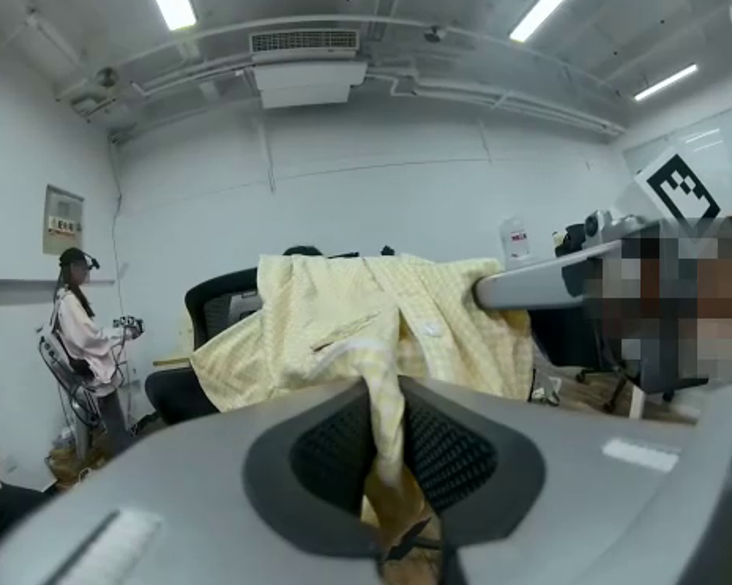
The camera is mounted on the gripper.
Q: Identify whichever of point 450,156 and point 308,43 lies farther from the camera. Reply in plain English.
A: Comparing point 308,43 and point 450,156, the more distant object is point 450,156.
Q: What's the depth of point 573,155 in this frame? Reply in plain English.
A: Along the camera's viewing axis, point 573,155 is 2.79m out.
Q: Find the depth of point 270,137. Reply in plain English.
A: From the viewpoint of this photo, point 270,137 is 2.09m away.
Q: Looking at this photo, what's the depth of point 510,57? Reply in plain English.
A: Point 510,57 is at a depth of 1.95m.
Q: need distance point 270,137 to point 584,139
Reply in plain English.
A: The actual distance between point 270,137 and point 584,139 is close to 5.34m.
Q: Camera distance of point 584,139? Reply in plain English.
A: In this image, the depth of point 584,139 is roughly 2.85m.
